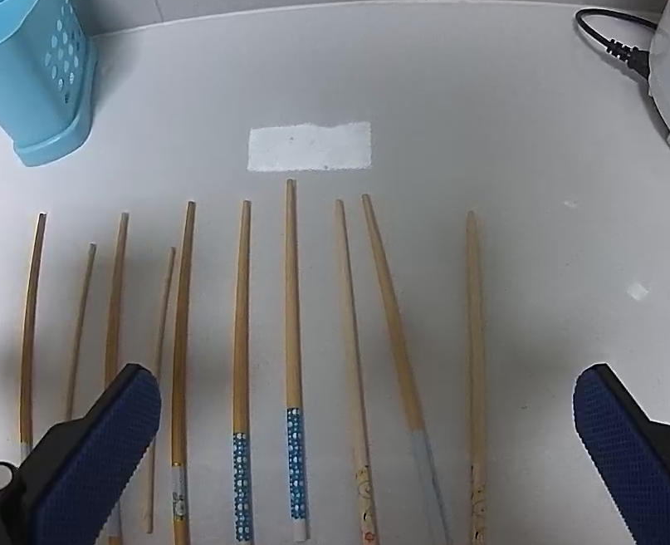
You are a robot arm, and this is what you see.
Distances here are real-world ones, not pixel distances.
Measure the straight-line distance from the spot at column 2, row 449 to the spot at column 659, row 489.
Approximately 37.6 centimeters.

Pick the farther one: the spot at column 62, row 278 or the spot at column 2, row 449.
The spot at column 62, row 278.

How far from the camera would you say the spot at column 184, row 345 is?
Approximately 31.4 centimeters.

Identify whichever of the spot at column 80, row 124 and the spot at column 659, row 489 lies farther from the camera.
The spot at column 80, row 124.

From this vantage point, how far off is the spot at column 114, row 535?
Approximately 26.3 centimeters.

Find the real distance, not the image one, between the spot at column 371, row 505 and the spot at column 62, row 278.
Approximately 26.7 centimeters.

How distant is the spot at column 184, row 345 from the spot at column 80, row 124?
Approximately 22.8 centimeters.

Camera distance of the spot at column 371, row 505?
Approximately 26.2 centimeters.

